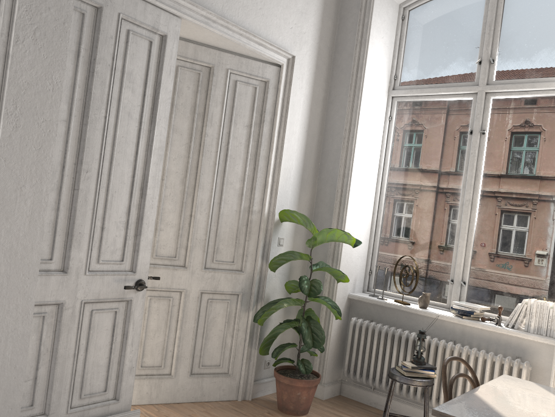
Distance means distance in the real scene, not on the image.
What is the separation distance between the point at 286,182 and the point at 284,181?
0.03 m

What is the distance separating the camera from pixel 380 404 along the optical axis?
15.5 ft

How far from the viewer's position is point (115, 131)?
11.1ft

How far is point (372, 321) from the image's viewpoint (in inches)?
191

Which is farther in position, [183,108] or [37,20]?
[183,108]

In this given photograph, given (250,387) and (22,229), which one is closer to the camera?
(22,229)

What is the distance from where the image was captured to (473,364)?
415 cm

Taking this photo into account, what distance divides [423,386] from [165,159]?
8.35 ft

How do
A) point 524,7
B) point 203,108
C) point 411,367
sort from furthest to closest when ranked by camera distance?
point 524,7, point 203,108, point 411,367

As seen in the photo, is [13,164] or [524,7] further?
[524,7]

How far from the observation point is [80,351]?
334cm

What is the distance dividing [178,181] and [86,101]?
1.12 meters

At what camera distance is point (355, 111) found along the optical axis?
4857 mm

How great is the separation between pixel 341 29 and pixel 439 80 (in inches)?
40.1

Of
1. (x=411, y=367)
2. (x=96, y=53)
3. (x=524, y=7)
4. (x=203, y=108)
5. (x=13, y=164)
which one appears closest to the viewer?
(x=13, y=164)

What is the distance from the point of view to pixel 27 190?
295 cm

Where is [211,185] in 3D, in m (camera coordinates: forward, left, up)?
(4.28, 0.53, 0.18)

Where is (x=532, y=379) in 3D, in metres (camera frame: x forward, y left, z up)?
(4.00, -1.90, -1.27)

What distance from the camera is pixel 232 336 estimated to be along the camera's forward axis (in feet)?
14.6

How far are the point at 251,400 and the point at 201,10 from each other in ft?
10.2

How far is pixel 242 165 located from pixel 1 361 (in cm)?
226

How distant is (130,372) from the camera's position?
363 centimetres

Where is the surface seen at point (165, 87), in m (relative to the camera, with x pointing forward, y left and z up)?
(3.63, 0.76, 0.81)
